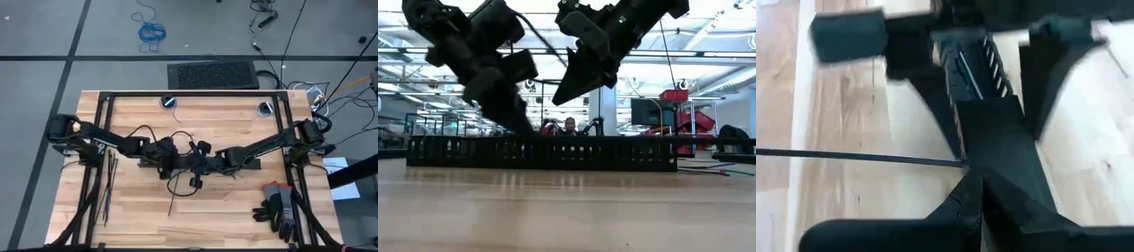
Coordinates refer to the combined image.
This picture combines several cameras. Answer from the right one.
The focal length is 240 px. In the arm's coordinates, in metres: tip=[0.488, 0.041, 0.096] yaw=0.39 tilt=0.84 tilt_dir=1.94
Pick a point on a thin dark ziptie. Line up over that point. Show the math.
Thin dark ziptie: at (833, 155)
Where the gripper would land: (968, 209)
Gap right in the picture ≈ -0.119 m
Gap up in the picture ≈ 0.044 m
Picture right, in the arm's axes = (cos(yaw), sin(yaw)) = (cos(0.39), sin(0.39)) = (0.925, 0.380)
Picture up, in the arm's axes = (-sin(yaw), cos(yaw)) = (-0.380, 0.925)
Move = gap right × picture right + gap up × picture up = -0.119 × (0.925, 0.380) + 0.044 × (-0.380, 0.925) = (-0.127, -0.005) m
New position = tip + move = (0.488, 0.041) + (-0.127, -0.005) = (0.361, 0.036) m
Distance to move = √((-0.127)² + (-0.005)²) = 0.127 m
Lined up to begin with (within 0.02 m)? 0.127 ≥ 0.02, so no
